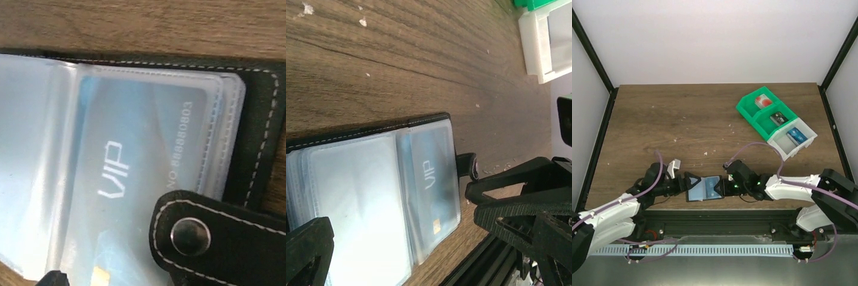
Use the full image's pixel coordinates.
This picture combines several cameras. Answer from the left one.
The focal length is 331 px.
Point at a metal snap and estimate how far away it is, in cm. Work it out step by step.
Location: (190, 236)
Opposite edges: (170, 236), (210, 236)
Size in the image = 210 − 170 = 40 px
Real size ≈ 1.0 cm
Depth = focal length × real size / size in the image = 331 × 1.0 / 40 = 8.3 cm
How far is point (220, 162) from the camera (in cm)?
9.5
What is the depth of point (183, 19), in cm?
11.0
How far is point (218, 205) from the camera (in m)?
0.083
